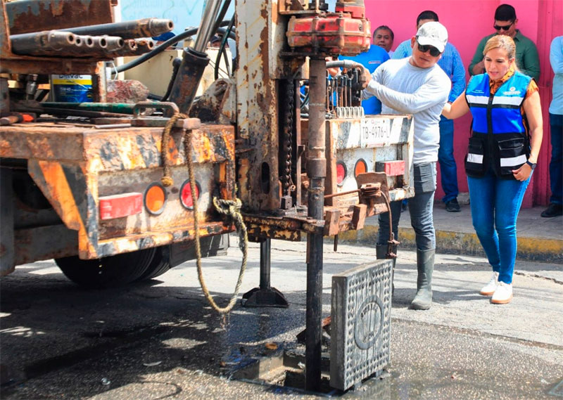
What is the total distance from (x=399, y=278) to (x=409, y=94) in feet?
5.30

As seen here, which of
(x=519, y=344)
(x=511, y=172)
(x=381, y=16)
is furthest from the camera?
(x=381, y=16)

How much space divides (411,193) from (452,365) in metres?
1.12

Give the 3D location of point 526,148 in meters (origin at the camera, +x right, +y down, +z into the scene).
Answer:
(1.70, -0.36, 5.57)

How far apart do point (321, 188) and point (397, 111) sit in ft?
6.39

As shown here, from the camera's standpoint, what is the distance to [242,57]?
3887 mm

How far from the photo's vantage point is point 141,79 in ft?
17.4

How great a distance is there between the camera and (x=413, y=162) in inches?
209

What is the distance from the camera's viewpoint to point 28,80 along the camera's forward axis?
4.14m

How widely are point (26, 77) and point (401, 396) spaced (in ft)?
8.10

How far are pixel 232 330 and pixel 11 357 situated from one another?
4.19ft

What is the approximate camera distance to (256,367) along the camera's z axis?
419 centimetres

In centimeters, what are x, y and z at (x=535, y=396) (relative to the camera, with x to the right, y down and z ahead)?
(121, 94, 385)

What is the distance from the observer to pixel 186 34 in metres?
4.74

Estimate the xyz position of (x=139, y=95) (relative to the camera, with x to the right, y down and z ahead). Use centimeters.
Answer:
(-86, -63, 487)

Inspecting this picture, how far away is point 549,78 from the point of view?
860 centimetres

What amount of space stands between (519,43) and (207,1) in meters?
5.33

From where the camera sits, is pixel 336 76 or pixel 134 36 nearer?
pixel 134 36

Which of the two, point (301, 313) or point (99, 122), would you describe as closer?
point (99, 122)

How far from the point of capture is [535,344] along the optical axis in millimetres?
4617

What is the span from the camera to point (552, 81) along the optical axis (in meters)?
8.58

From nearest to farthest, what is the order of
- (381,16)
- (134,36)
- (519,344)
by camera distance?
(134,36) → (519,344) → (381,16)

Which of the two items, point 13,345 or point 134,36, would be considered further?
point 13,345
